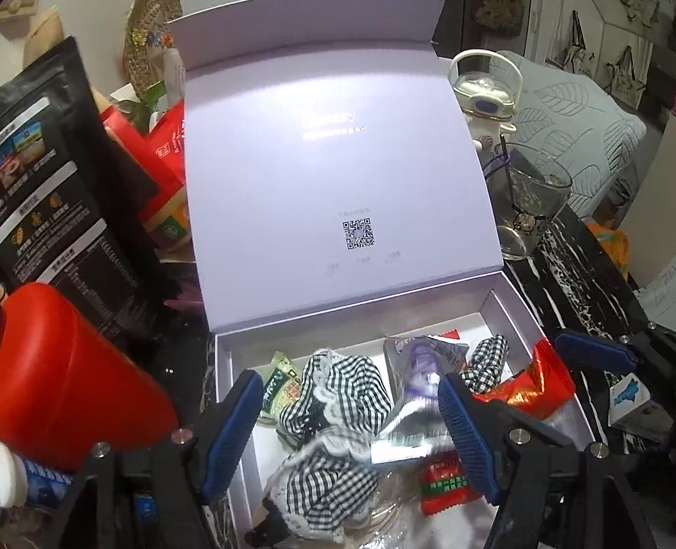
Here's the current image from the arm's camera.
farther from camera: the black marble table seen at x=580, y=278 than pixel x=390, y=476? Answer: yes
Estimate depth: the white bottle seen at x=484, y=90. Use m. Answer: 0.271 metres or so.
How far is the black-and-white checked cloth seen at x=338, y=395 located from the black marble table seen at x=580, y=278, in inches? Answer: That's roughly 12.8 inches.
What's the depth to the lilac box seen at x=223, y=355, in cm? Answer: It's about 19.0 centimetres away.
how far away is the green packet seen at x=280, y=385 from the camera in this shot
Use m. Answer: Estimated at 0.204 metres.
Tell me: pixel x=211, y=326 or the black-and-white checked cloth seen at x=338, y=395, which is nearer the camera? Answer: The black-and-white checked cloth seen at x=338, y=395.
